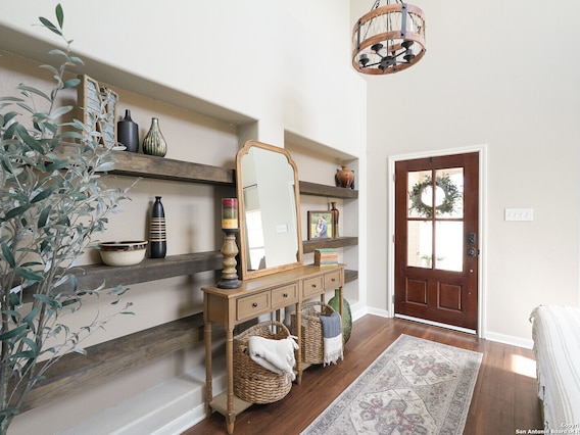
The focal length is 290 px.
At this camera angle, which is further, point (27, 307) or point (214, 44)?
point (214, 44)

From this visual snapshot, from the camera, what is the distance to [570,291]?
2.88m

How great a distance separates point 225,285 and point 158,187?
0.80 m

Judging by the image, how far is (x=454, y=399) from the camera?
2153 millimetres

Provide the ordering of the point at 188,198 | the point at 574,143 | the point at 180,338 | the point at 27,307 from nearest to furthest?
the point at 27,307, the point at 180,338, the point at 188,198, the point at 574,143

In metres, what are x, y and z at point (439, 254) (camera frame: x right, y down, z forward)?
(1.77, 0.44, 3.51)

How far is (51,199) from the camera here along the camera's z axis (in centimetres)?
96

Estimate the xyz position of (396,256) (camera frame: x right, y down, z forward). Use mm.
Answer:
(1375, 510, 3814)

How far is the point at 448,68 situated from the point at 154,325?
401 cm

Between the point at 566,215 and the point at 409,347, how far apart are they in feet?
6.41

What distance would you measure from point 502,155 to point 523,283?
4.41ft

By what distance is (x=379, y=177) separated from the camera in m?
3.93

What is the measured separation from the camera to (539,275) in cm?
301

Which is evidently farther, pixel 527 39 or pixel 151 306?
pixel 527 39

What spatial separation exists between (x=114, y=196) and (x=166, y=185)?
0.82m

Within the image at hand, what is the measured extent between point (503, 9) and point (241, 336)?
13.7 feet

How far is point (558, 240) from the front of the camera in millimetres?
2920

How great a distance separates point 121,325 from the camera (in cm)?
174

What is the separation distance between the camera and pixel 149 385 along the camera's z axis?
1.87 meters

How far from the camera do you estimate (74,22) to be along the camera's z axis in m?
1.34

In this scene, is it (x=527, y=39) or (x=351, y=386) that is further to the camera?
(x=527, y=39)

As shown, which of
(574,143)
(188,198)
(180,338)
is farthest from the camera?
(574,143)

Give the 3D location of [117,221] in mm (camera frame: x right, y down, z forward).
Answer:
(-1050, 22, 1710)
